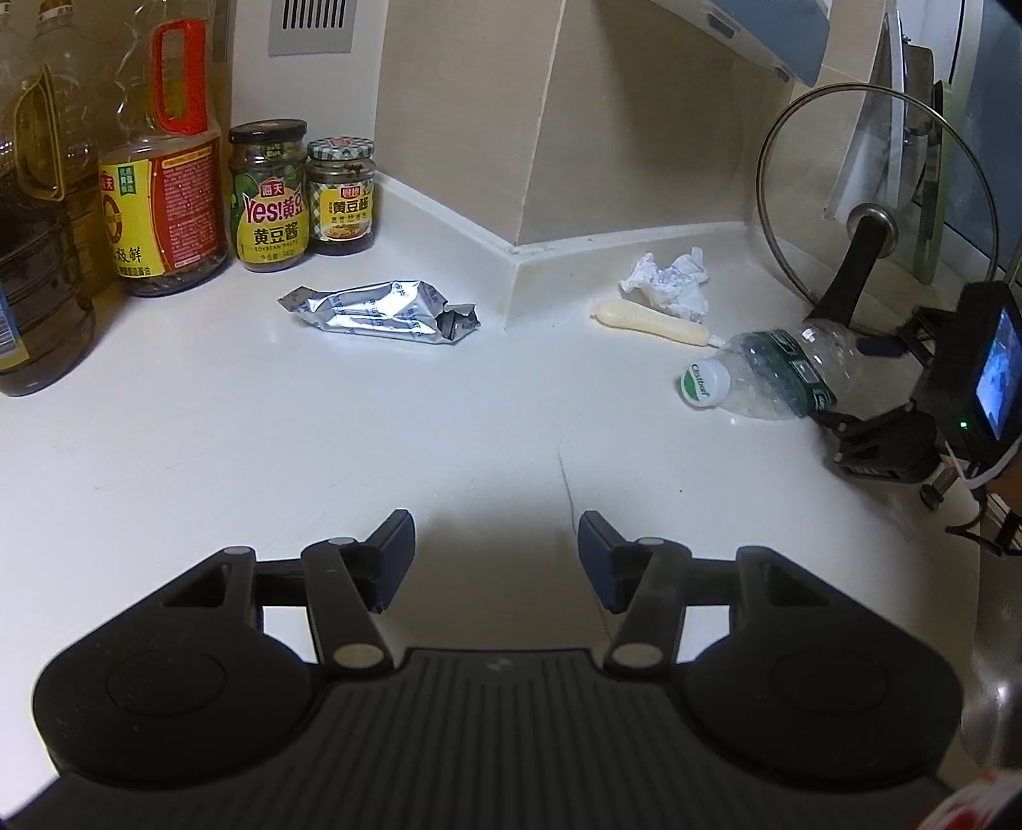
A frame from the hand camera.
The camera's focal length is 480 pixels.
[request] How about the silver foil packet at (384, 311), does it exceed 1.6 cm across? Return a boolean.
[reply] True
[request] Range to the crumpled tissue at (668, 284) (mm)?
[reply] Approximately 379 mm.
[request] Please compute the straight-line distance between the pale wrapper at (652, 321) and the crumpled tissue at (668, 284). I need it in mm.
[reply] approx 40 mm
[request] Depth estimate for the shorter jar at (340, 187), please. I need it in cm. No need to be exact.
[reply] Roughly 35 cm from the viewpoint.
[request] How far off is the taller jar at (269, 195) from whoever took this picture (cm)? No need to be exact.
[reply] Estimated at 31 cm.
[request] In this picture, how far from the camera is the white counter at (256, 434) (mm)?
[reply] The depth is 234 mm.
